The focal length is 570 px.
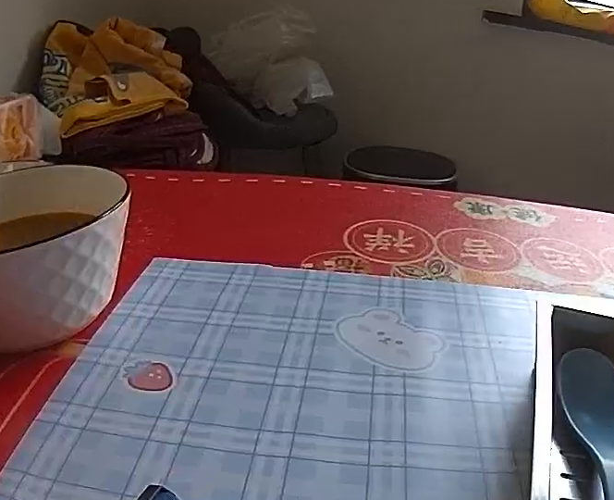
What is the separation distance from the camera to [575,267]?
1.403ft

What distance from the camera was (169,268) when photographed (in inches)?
15.86

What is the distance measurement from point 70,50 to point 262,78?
14.09 inches

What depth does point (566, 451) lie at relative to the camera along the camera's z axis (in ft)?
0.775

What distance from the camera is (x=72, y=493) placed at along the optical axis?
21.5 cm

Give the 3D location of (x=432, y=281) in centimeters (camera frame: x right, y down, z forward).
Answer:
(8.8, 2.1, 39.3)

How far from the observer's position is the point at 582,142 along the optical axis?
3.911ft

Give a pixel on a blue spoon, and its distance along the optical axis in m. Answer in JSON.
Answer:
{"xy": [600, 447], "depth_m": 0.221}

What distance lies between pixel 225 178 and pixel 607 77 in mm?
984

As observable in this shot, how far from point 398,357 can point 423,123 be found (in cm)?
100.9

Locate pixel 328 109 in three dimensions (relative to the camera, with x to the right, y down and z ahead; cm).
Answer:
(3.8, -28.4, 113.5)

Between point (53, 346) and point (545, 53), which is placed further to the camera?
point (545, 53)

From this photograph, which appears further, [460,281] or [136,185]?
[136,185]

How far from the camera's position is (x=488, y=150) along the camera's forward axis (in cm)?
123.5

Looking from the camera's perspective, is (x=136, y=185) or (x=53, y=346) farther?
(x=136, y=185)

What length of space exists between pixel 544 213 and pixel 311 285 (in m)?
0.285

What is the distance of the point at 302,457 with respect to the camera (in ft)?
0.785

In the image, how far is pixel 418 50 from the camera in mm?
1181
